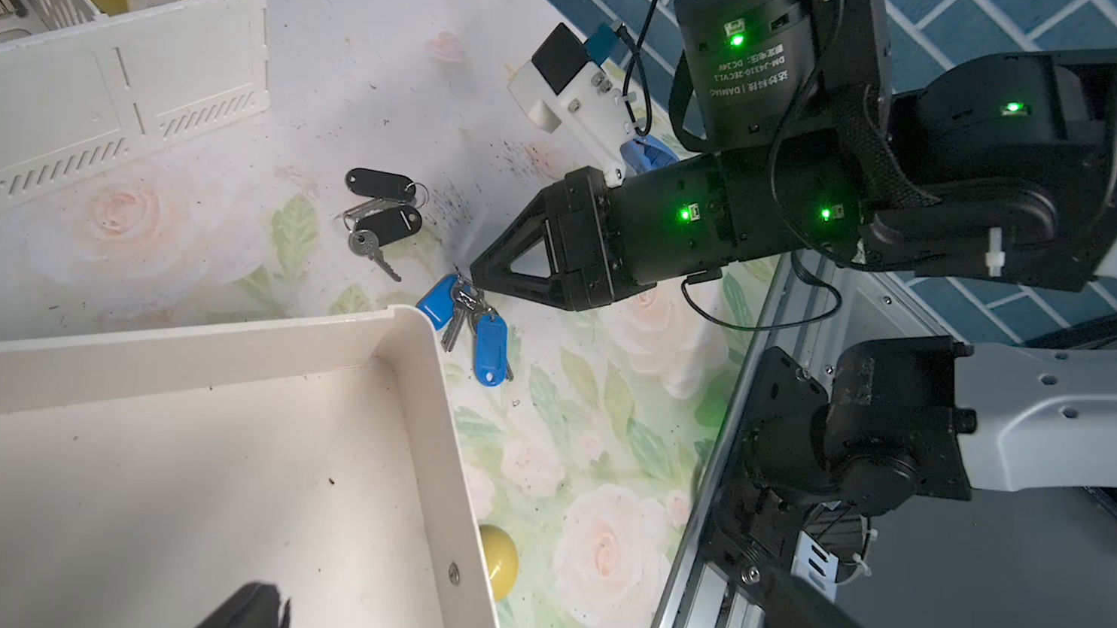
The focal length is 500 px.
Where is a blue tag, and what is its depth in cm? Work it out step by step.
Position in the image: (488, 353)
Edge pixels: (490, 314), (490, 386)
Size in the image = 386 - 314 = 72 px
Real size ≈ 4.7 cm
Depth = focal length · real size / size in the image = 500 · 4.7 / 72 = 32.6 cm
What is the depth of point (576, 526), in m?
0.332
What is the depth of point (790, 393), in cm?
44.2
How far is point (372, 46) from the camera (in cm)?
41.4
